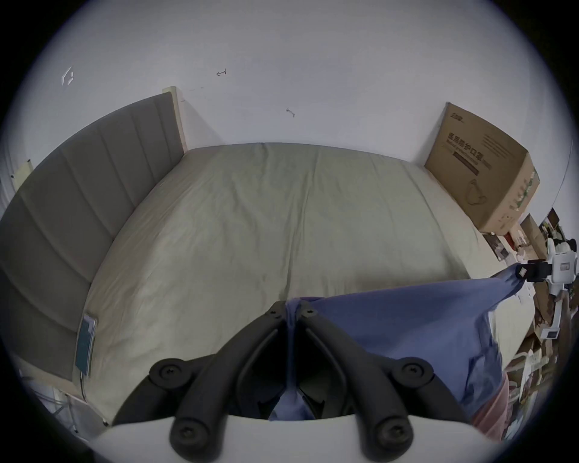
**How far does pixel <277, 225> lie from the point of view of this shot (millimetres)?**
415 millimetres

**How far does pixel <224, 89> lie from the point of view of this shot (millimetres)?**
584 millimetres

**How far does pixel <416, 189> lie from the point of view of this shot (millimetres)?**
609 millimetres

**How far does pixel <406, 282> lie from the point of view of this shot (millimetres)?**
318 millimetres

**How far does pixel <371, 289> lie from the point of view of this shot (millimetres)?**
310 millimetres

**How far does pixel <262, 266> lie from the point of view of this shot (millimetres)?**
335 millimetres

